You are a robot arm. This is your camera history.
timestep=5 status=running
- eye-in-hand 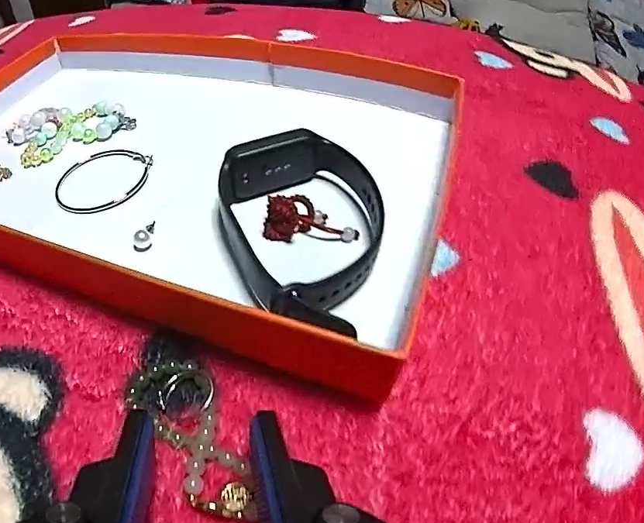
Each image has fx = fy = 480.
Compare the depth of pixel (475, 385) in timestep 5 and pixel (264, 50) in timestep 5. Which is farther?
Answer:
pixel (264, 50) in timestep 5
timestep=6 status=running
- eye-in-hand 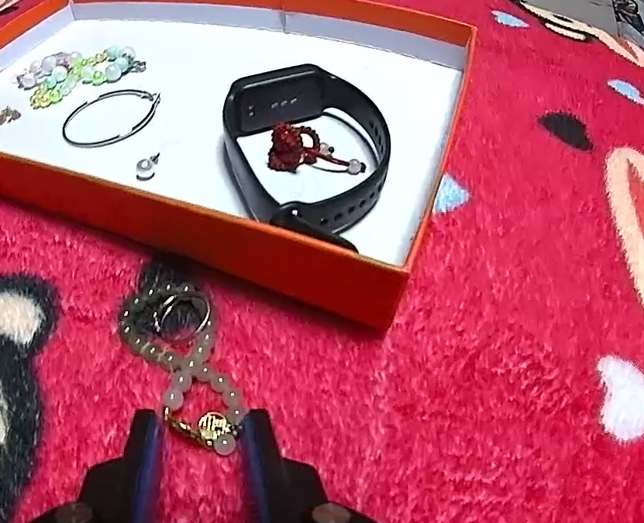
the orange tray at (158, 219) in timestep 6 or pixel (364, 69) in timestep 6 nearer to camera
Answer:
the orange tray at (158, 219) in timestep 6
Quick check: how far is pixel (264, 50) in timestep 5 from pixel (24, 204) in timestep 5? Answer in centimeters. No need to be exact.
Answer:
approx. 17 cm
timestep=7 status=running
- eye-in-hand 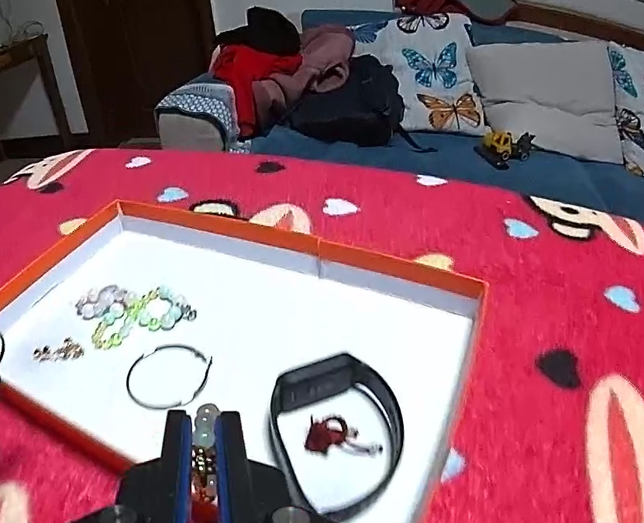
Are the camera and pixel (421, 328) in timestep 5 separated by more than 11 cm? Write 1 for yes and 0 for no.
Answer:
1
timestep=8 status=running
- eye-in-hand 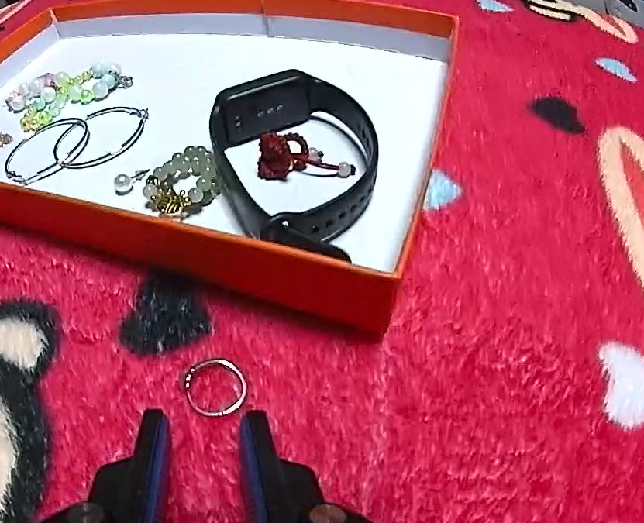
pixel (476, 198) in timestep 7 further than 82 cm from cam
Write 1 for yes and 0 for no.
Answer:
0
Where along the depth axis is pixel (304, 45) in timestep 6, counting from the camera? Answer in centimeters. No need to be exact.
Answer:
approx. 26 cm
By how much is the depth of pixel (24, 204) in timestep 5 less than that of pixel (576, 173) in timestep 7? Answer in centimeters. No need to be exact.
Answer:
113 cm
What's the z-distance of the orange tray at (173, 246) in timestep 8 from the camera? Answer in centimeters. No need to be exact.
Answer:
approx. 14 cm
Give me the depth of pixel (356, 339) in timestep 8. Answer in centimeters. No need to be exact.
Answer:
approx. 15 cm
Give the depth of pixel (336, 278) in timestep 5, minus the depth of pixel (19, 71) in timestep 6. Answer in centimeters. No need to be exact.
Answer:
-10 cm
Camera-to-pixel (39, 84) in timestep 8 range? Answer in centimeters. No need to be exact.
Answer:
approx. 24 cm
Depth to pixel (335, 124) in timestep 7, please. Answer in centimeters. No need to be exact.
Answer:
approx. 139 cm
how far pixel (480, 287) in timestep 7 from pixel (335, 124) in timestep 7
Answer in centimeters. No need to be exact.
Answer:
approx. 118 cm
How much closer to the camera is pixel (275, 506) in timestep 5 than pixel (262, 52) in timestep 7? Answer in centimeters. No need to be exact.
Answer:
133 cm
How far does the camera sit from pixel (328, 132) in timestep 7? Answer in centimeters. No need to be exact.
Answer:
approx. 141 cm
